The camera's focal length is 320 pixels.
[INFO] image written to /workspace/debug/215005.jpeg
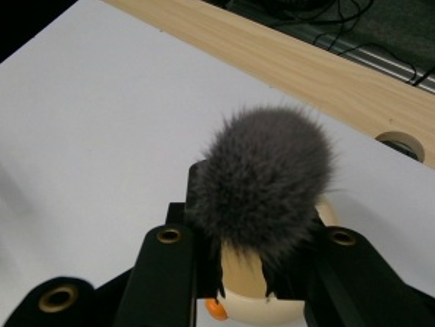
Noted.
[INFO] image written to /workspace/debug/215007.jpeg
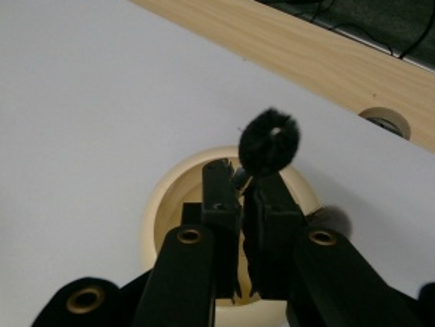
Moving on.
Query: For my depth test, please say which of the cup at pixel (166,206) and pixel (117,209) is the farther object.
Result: Pixel (117,209)
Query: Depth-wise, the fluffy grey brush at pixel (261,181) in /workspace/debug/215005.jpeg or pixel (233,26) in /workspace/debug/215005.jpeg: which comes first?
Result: The fluffy grey brush at pixel (261,181) in /workspace/debug/215005.jpeg
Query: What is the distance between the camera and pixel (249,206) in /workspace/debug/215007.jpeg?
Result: About 0.089 m
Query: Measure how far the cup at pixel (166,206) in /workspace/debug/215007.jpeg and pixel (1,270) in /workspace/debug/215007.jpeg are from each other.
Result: About 0.204 m
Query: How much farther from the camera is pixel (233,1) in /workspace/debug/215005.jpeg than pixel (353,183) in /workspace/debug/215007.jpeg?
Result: 1.278 m
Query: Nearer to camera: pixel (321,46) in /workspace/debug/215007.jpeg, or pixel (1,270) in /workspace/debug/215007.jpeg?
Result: Pixel (1,270) in /workspace/debug/215007.jpeg
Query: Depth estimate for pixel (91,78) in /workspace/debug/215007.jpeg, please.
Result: About 0.357 m
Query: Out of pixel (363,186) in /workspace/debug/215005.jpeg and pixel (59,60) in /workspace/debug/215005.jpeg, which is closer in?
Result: Pixel (363,186) in /workspace/debug/215005.jpeg
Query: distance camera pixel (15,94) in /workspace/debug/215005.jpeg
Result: About 0.466 m
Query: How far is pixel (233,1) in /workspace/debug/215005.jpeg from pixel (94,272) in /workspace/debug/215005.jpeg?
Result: About 1.536 m
